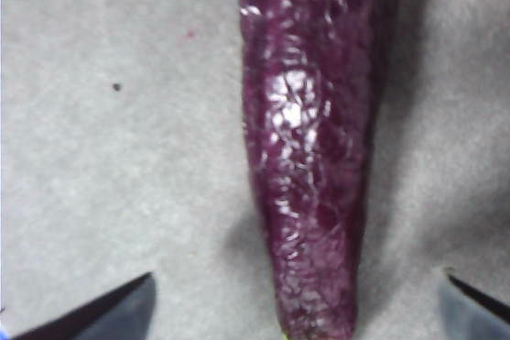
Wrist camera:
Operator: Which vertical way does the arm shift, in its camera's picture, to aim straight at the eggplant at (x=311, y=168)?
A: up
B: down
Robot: A: up
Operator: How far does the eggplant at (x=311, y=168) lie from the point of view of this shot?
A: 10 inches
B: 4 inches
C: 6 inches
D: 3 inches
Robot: B: 4 inches
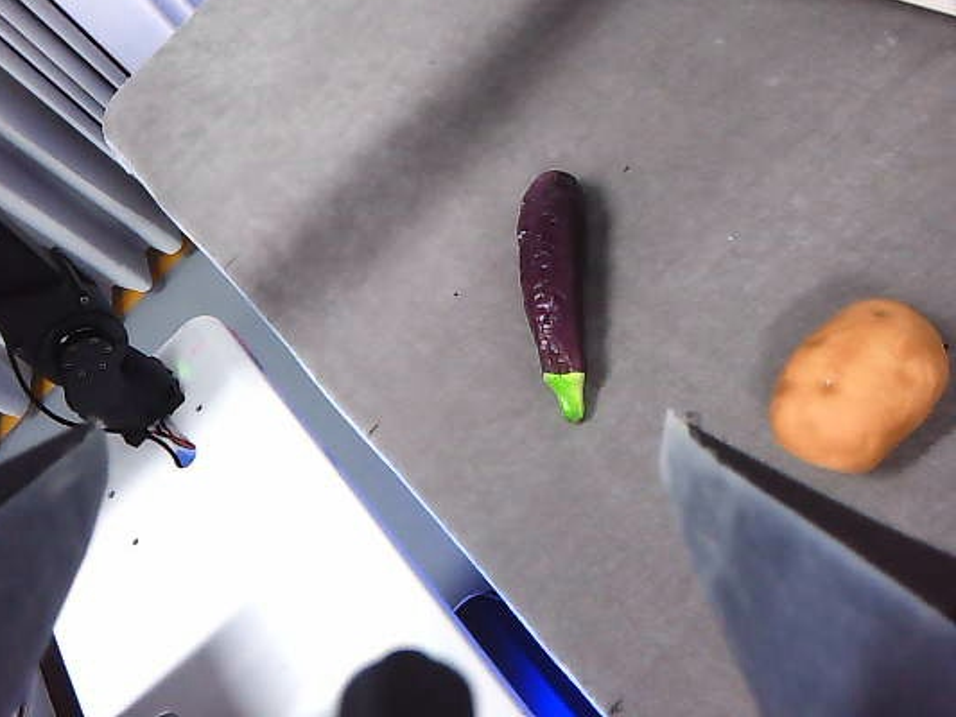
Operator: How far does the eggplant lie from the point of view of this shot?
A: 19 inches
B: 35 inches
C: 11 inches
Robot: A: 19 inches
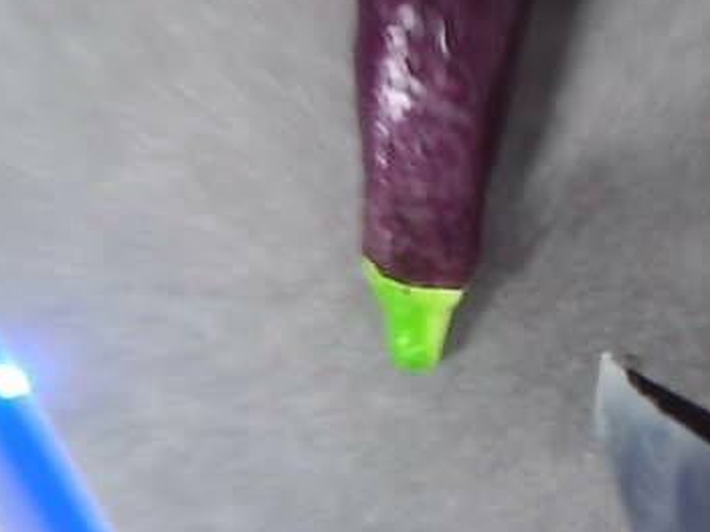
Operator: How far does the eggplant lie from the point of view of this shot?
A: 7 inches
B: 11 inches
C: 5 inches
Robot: A: 7 inches
